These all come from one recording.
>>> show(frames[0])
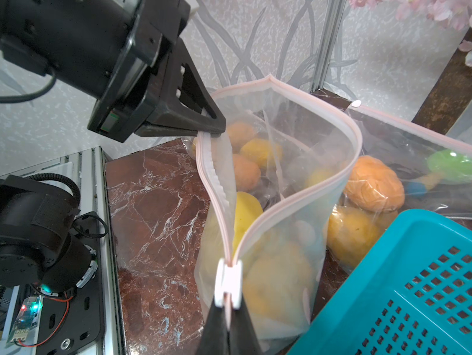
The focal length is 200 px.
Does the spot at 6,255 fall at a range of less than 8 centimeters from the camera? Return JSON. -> {"result": false}
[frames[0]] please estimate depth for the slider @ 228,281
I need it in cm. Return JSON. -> {"result_cm": 9}
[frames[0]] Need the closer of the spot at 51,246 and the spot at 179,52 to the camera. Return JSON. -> {"result": "spot at 179,52"}
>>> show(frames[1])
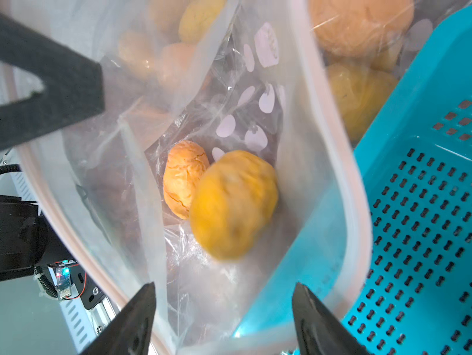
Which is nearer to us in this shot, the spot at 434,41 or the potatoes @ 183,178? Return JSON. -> {"result": "spot at 434,41"}
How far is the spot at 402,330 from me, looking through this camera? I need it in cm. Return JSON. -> {"result_cm": 19}
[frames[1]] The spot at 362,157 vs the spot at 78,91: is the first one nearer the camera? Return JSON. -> {"result": false}
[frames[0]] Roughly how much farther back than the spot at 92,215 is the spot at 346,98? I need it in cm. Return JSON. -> {"result_cm": 33}
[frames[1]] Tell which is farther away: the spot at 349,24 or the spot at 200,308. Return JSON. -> {"result": "spot at 200,308"}
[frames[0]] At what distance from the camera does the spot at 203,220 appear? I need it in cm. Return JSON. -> {"result_cm": 35}
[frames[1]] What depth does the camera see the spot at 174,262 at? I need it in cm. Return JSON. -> {"result_cm": 26}
